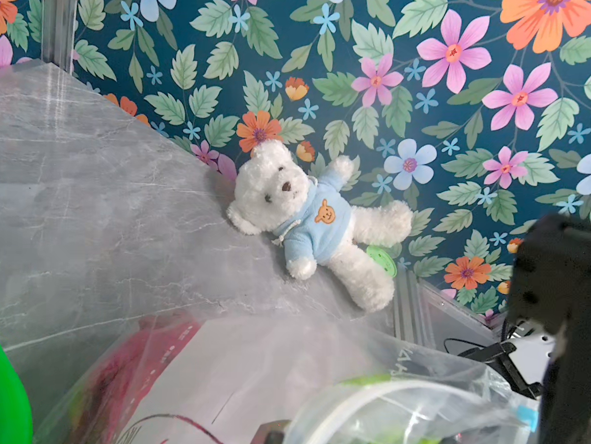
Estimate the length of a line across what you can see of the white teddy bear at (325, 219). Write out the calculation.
True span ≈ 27.7 cm
Edges: (236, 179), (384, 246)
Span in pixels = √((384 - 236)² + (246 - 179)²) = 162 px
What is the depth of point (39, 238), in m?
0.358
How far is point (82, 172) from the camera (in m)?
0.442
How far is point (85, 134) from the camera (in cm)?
48.7
